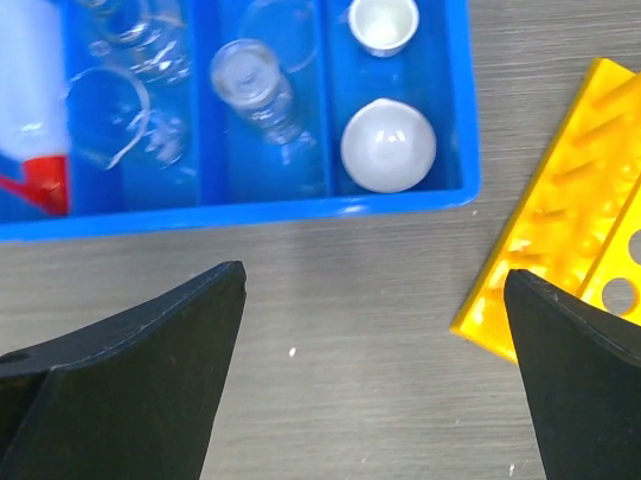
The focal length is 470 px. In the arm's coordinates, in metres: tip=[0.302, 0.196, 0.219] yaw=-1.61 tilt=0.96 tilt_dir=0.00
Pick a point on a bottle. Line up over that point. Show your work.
Bottle: at (249, 81)
Spot straight below the gripper: (389, 272)
Error right in the image ~ -0.078 m
Error up in the image ~ 0.109 m
Image right, in the arm's axes = (cos(yaw), sin(yaw)) = (cos(-1.61), sin(-1.61)) = (-0.039, -0.999)
Image up, in the arm's axes = (-sin(yaw), cos(yaw)) = (0.999, -0.039)
Move = error right * image right + error up * image up = -0.078 * (-0.039, -0.999) + 0.109 * (0.999, -0.039) = (0.112, 0.074) m
Goal = tip + move = (0.302, 0.196) + (0.112, 0.074) = (0.414, 0.270) m
Distance to move = sqrt(0.112**2 + 0.074**2) = 0.134 m
Lined up before moving (within 0.02 m)? 0.134 >= 0.02, so no
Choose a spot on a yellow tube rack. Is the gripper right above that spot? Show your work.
Yellow tube rack: at (620, 176)
Spot straight below the gripper: (389, 272)
Error right in the image ~ 0.160 m
Error up in the image ~ 0.068 m
Image right, in the arm's axes = (cos(yaw), sin(yaw)) = (cos(-1.61), sin(-1.61)) = (-0.039, -0.999)
Image up, in the arm's axes = (-sin(yaw), cos(yaw)) = (0.999, -0.039)
Move = error right * image right + error up * image up = 0.160 * (-0.039, -0.999) + 0.068 * (0.999, -0.039) = (0.062, -0.162) m
Goal = tip + move = (0.302, 0.196) + (0.062, -0.162) = (0.364, 0.034) m
Distance to move = sqrt(0.062**2 + (-0.162)**2) = 0.173 m
Lined up (within 0.02 m)? 0.173 >= 0.02, so no
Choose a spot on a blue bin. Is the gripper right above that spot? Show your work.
Blue bin: at (243, 181)
Spot straight below the gripper: (389, 272)
Error right in the image ~ -0.111 m
Error up in the image ~ 0.067 m
Image right, in the arm's axes = (cos(yaw), sin(yaw)) = (cos(-1.61), sin(-1.61)) = (-0.039, -0.999)
Image up, in the arm's axes = (-sin(yaw), cos(yaw)) = (0.999, -0.039)
Move = error right * image right + error up * image up = -0.111 * (-0.039, -0.999) + 0.067 * (0.999, -0.039) = (0.071, 0.108) m
Goal = tip + move = (0.302, 0.196) + (0.071, 0.108) = (0.373, 0.304) m
Distance to move = sqrt(0.071**2 + 0.108**2) = 0.129 m
Lined up (within 0.02 m)? 0.129 >= 0.02, so no
